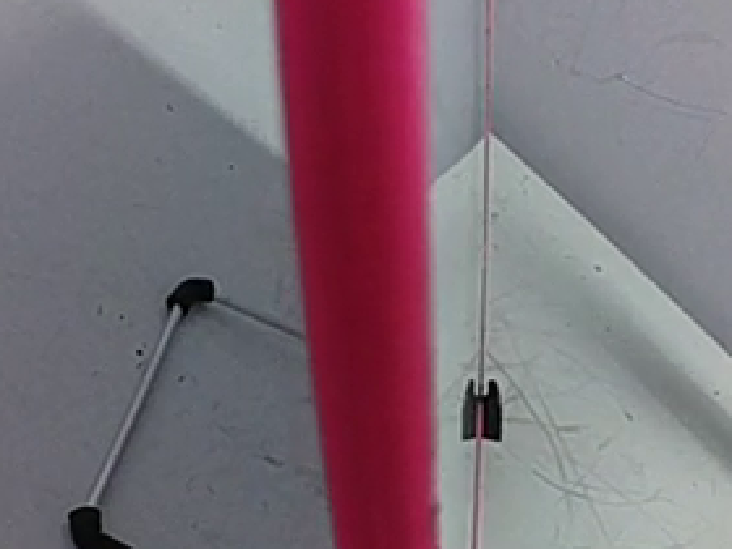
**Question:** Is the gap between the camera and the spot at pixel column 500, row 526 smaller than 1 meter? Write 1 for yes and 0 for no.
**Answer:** 1

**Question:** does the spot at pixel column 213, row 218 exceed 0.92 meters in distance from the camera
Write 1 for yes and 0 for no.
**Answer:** 0

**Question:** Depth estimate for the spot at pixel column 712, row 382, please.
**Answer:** From the lens, the spot at pixel column 712, row 382 is about 0.683 meters away.

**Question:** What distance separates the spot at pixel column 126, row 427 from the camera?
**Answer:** Relative to the camera, the spot at pixel column 126, row 427 sits at a depth of 0.329 meters.

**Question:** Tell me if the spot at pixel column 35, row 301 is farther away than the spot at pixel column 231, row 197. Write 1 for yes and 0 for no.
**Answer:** 0

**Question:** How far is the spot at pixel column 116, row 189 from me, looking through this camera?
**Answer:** From where the picture was taken, the spot at pixel column 116, row 189 is about 0.427 meters away.

